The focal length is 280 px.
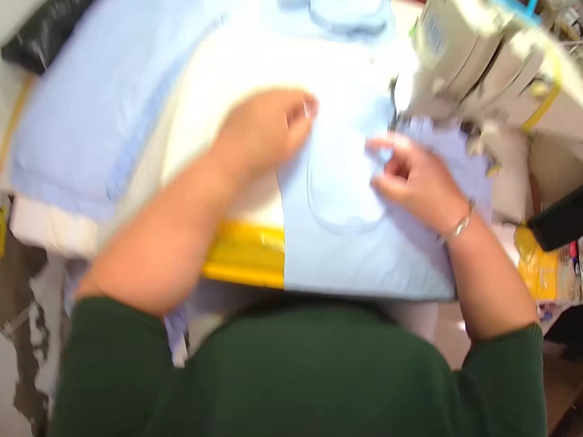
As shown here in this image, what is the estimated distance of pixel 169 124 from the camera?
32.3 centimetres

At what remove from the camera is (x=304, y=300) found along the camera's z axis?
0.40 meters

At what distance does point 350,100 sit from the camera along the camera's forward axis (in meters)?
0.35

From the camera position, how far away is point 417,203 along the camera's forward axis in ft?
0.85

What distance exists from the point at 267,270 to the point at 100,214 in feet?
0.73

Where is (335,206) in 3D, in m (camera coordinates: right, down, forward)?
(0.050, -0.013, 0.315)

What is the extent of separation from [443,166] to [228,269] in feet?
0.86

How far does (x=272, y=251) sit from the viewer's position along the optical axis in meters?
0.30

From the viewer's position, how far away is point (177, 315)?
545mm

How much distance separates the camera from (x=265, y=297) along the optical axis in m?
0.41

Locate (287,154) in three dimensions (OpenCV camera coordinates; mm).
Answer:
(-3, -62, 263)

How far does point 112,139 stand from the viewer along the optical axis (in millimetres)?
287

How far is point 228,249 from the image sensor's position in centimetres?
31.2

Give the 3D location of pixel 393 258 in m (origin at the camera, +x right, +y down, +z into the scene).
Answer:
(0.121, 0.046, 0.311)
